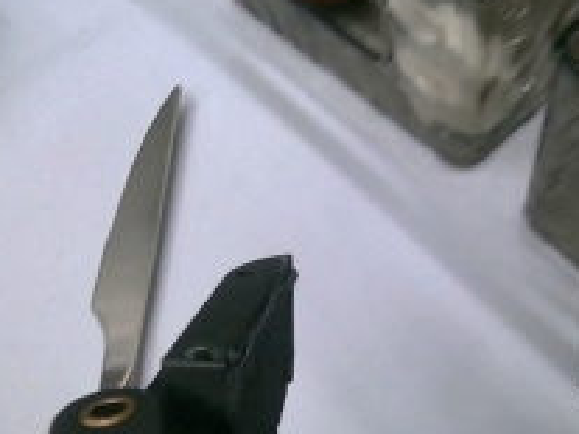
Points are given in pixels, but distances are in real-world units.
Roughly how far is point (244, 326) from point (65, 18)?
277 millimetres

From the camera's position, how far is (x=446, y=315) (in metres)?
0.189

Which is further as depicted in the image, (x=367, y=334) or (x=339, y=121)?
(x=339, y=121)

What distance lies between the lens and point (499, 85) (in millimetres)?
189

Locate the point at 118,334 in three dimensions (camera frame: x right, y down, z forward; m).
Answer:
(-0.057, 0.040, 0.213)

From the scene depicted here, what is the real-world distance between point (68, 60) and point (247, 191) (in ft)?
0.398

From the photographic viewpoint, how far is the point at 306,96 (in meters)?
0.252

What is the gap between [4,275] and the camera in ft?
0.786

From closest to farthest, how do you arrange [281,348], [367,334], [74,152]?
1. [281,348]
2. [367,334]
3. [74,152]

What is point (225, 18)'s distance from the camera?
0.947ft

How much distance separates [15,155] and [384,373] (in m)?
0.182

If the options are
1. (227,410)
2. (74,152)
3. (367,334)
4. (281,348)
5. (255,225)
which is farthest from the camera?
(74,152)

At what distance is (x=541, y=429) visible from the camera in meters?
0.164

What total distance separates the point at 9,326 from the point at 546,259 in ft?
0.613

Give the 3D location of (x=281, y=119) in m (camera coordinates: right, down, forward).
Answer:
(-0.002, -0.039, 0.249)

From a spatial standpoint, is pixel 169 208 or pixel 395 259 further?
pixel 169 208

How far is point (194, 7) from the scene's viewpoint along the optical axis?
0.297 meters

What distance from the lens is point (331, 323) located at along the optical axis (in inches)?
7.77

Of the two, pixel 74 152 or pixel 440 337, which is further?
pixel 74 152

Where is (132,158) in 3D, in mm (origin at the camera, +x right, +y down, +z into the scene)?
(-61, -23, 256)

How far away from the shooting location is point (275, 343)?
8.8 centimetres

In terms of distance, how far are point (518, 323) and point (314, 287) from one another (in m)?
0.068

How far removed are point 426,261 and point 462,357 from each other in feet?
0.115
